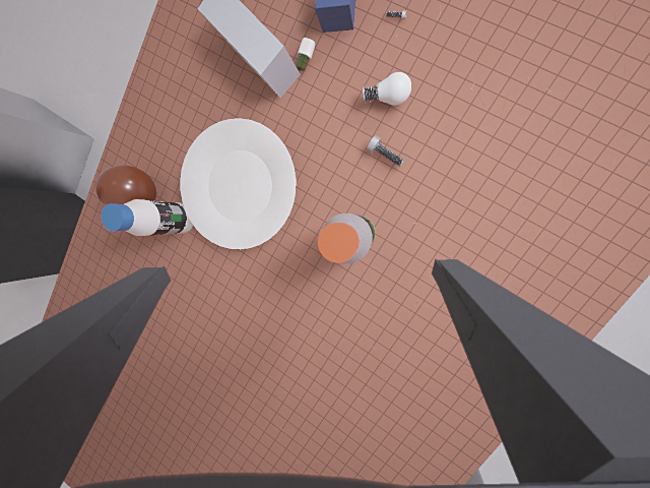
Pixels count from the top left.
Is the spot at (72, 290) less than 300 mm from the camera?
No
Depth to the plate at (238, 183), please.
354 mm
Say whether the plug at (305, 54) sits closer to the lens than the bottle at (345, 238) does.
No
